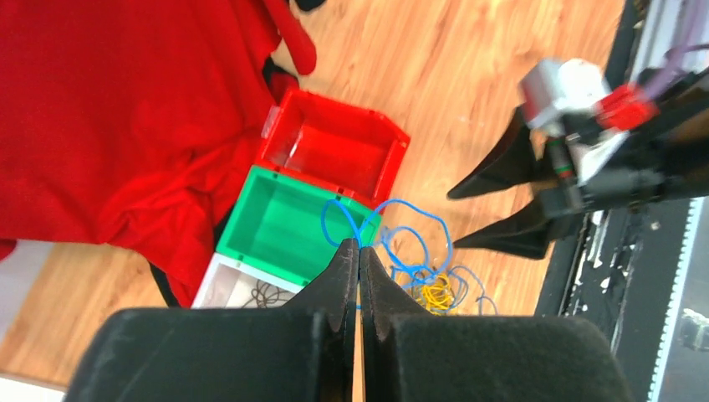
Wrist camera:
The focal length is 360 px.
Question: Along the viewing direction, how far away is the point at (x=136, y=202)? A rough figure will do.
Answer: That's 19 inches.

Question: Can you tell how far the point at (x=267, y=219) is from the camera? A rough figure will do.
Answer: Estimated at 21 inches.

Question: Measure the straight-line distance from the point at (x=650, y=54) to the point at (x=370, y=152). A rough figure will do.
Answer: Somewhere around 18 inches.

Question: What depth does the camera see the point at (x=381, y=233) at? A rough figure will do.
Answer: That's 21 inches.

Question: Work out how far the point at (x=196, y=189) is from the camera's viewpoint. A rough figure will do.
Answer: Roughly 20 inches from the viewpoint.

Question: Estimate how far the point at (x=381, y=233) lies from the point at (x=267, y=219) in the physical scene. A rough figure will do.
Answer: roughly 7 inches

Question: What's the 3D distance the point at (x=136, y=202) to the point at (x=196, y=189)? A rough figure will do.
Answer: The distance is about 3 inches.

